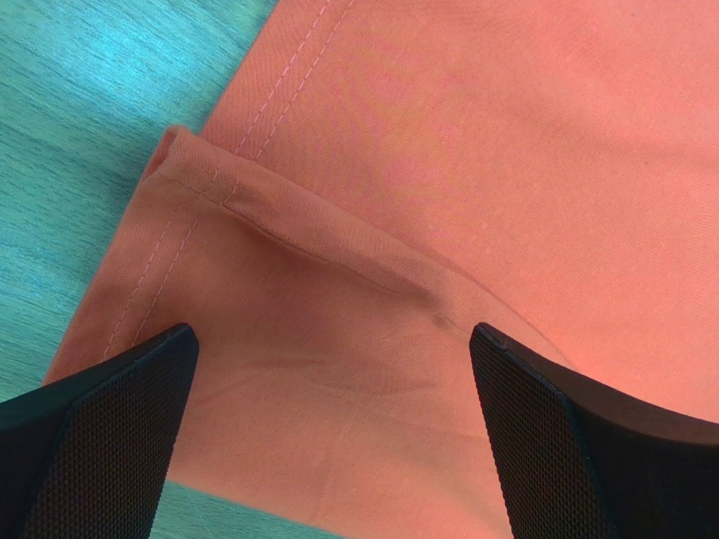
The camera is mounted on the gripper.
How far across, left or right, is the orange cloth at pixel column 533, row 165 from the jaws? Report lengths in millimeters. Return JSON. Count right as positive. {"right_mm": 71}
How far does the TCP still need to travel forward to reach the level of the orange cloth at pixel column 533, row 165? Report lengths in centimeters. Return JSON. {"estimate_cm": 6.1}
